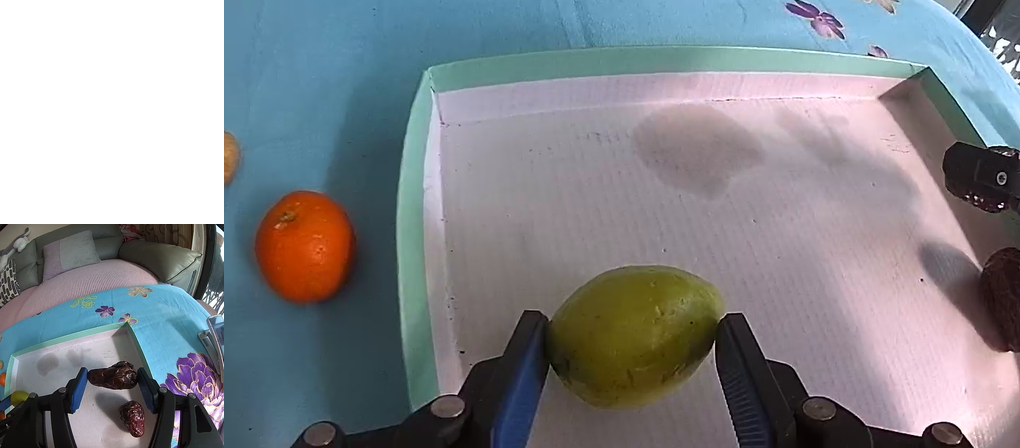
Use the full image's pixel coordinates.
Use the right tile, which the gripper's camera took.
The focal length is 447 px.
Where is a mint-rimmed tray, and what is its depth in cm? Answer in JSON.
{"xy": [413, 202], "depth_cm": 12.7}
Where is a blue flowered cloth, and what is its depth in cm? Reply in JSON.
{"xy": [329, 55], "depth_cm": 18.6}
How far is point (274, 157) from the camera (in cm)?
15.2
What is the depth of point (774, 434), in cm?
7.1
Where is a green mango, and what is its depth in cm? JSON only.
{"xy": [634, 336], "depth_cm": 10.4}
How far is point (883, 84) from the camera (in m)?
0.238
